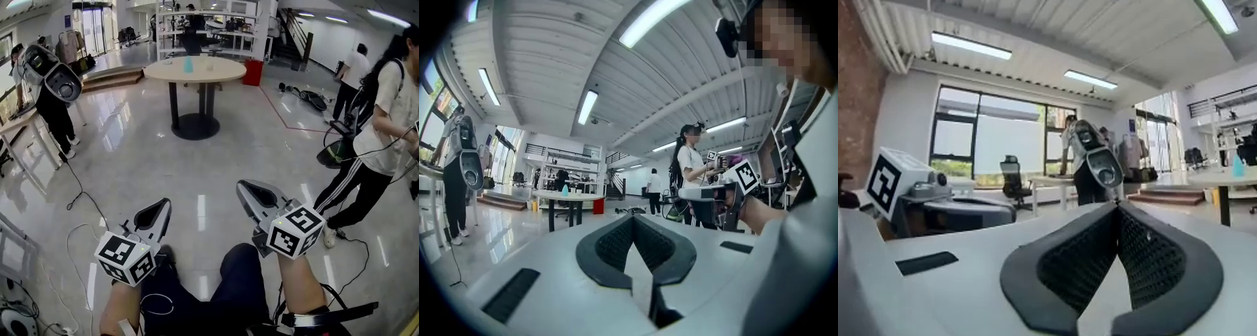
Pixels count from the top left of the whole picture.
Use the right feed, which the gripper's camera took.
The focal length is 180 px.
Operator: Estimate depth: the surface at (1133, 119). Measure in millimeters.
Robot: 5570 mm
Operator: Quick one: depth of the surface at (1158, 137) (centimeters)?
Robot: 542.6 cm
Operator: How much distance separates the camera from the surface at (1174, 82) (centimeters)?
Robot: 327.9 cm
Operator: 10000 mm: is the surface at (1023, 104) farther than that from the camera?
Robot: No
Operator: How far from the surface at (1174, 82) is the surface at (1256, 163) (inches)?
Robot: 110.4 in
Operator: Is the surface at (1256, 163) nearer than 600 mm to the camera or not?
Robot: No
